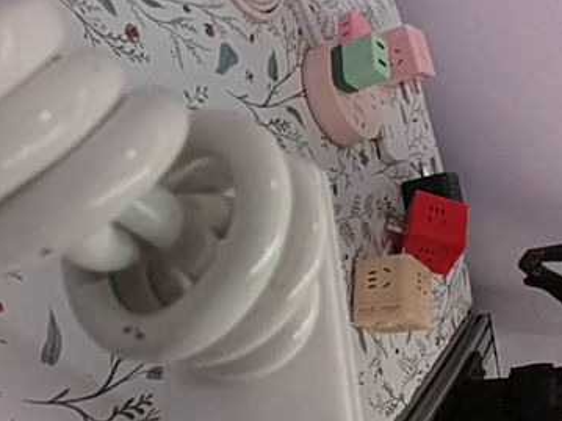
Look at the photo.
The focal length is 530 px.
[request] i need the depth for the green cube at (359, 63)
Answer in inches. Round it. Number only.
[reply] 17
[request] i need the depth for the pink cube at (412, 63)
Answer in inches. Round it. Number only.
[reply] 23
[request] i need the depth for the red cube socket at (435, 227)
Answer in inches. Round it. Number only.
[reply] 20
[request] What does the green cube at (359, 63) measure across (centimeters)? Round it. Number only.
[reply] 5
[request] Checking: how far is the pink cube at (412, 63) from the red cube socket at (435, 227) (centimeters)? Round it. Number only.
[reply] 19
